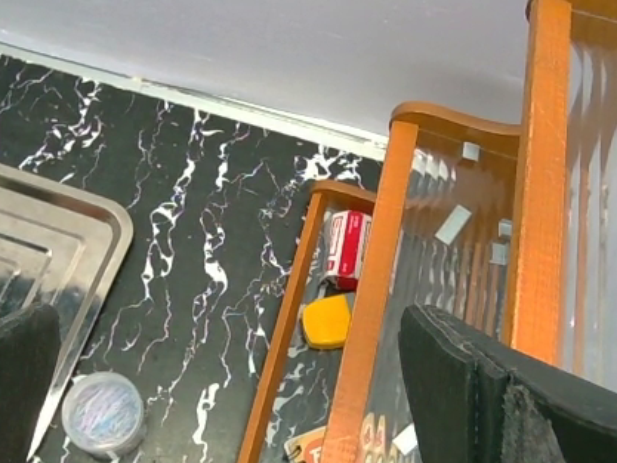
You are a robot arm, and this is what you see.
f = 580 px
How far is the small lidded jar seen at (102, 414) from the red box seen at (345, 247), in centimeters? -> 25
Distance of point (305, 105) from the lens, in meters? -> 0.63
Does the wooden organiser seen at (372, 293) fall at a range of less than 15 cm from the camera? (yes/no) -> No.
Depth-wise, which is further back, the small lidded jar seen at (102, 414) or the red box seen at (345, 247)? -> red box
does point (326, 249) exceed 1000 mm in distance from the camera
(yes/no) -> No.
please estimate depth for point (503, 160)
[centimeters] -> 45
